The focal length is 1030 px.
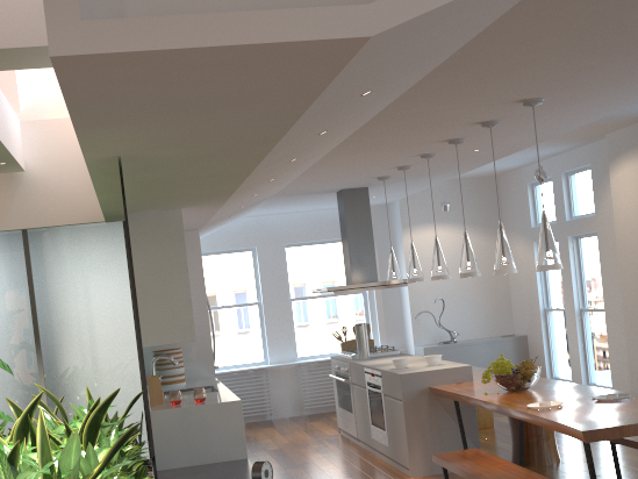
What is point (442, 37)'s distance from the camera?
3.75m

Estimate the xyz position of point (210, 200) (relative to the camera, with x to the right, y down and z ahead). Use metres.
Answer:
(-0.76, -0.27, 7.27)

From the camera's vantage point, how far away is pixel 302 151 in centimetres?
611

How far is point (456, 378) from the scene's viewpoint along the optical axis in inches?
321

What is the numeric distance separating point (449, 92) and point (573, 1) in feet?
5.40

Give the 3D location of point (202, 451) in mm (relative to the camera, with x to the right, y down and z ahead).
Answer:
(-860, 1567, 7533)

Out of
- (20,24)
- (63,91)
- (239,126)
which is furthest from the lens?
(239,126)

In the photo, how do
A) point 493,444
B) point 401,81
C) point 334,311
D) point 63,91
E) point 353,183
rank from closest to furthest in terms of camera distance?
1. point 63,91
2. point 401,81
3. point 493,444
4. point 353,183
5. point 334,311

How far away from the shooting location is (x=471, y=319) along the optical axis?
41.7 feet

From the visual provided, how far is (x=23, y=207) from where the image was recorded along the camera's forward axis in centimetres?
799

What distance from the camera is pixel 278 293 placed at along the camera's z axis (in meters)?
12.8

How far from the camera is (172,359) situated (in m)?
8.76

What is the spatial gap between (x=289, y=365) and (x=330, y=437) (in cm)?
225

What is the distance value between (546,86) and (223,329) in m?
7.82

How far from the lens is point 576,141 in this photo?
32.7ft

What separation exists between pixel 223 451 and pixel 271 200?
3767mm

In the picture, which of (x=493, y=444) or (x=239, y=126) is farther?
(x=493, y=444)

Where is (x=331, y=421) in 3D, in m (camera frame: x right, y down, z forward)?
(0.15, 2.13, 11.94)

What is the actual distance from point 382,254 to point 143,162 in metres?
8.24

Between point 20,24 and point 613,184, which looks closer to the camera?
point 20,24

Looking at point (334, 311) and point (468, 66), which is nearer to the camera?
point (468, 66)

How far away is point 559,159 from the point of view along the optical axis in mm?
11058

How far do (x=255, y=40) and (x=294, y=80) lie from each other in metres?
0.57
